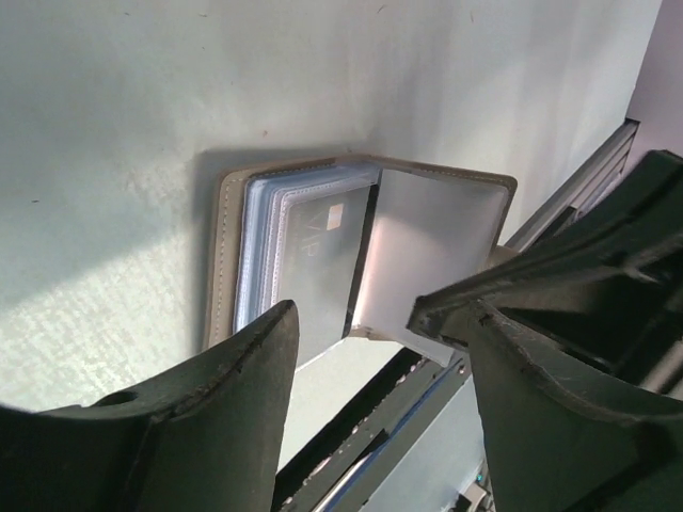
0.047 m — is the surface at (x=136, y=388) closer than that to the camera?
no
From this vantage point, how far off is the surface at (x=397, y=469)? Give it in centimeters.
44 cm
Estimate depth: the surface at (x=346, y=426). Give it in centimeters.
32 cm
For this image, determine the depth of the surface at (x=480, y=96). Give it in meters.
0.26 m
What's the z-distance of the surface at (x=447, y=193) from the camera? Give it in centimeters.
20 cm
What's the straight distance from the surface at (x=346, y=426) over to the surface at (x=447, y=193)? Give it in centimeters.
20 cm
